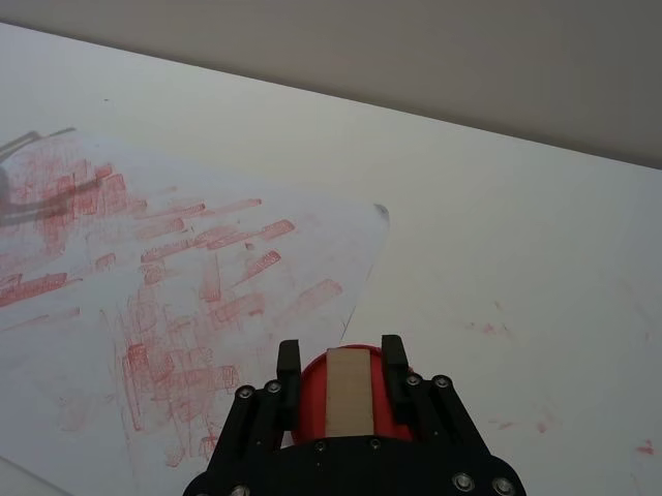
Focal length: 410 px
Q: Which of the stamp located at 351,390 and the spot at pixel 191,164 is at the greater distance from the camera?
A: The spot at pixel 191,164 lies farther out.
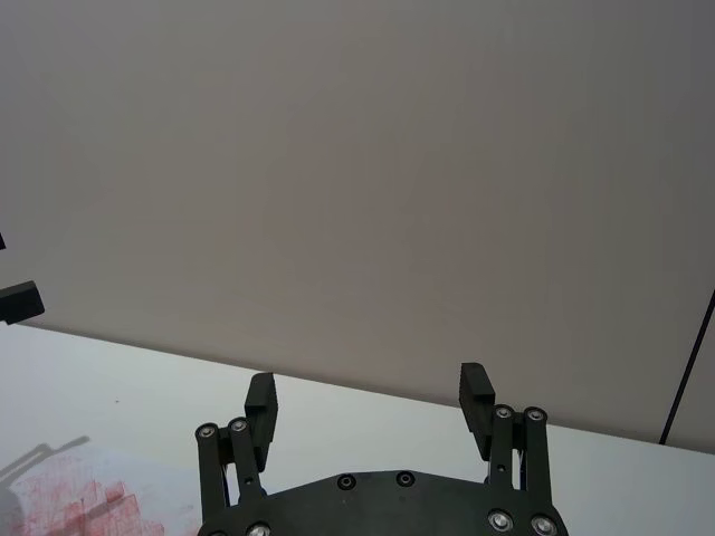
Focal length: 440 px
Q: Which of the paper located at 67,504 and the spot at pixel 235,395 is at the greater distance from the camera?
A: The spot at pixel 235,395 lies farther out.
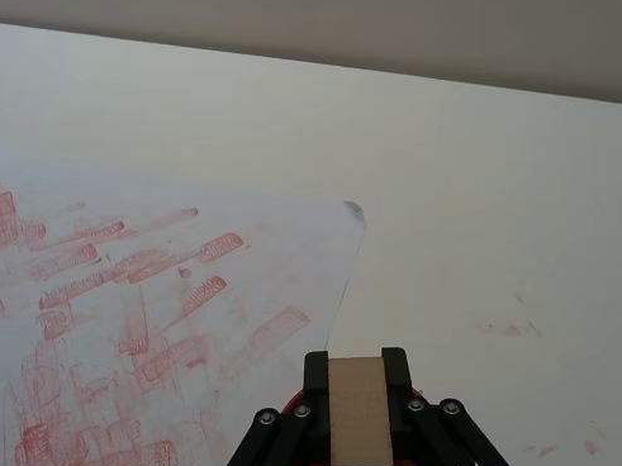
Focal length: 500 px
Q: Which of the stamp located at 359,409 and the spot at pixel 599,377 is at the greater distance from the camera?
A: The spot at pixel 599,377 lies farther out.
